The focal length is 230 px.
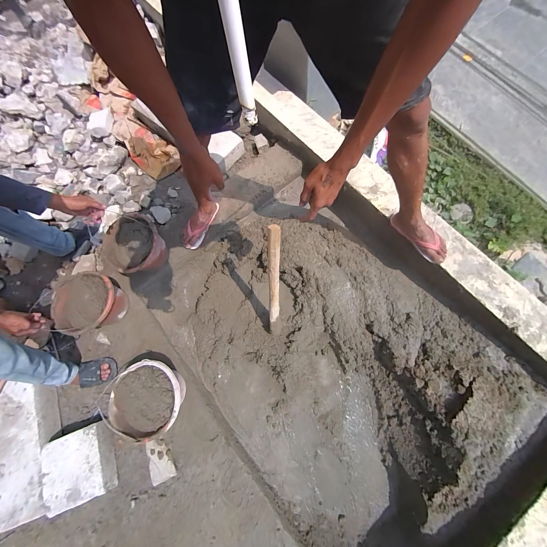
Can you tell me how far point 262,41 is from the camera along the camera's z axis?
0.465m

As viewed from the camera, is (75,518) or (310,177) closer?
(310,177)

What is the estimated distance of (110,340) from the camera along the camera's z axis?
39.43 inches

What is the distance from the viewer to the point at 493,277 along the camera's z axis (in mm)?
857

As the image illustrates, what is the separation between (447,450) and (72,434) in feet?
4.533

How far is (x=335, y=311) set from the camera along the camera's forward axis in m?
0.986

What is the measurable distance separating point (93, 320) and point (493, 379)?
1466 mm

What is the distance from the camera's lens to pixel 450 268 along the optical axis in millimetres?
888

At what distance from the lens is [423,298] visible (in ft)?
3.225

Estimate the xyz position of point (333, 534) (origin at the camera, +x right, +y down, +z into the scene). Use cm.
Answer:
(22.3, 97.0, 86.7)

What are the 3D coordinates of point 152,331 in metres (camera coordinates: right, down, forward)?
(-0.516, 0.247, 0.999)

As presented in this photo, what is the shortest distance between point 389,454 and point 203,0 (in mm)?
1412

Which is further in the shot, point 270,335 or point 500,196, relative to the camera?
point 500,196

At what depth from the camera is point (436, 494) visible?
762 millimetres

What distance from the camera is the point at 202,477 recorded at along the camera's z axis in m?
0.848

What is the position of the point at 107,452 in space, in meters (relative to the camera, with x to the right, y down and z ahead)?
(-0.647, 0.699, 0.912)

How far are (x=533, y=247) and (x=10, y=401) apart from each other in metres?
2.440

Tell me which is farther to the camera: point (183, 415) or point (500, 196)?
point (500, 196)

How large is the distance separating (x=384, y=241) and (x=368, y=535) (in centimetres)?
116.2

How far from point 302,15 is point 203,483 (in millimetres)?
1357

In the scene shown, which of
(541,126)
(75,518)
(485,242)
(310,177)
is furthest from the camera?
(541,126)

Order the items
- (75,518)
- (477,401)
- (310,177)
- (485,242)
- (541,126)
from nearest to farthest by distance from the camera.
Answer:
(310,177), (477,401), (75,518), (485,242), (541,126)

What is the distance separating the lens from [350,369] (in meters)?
1.000
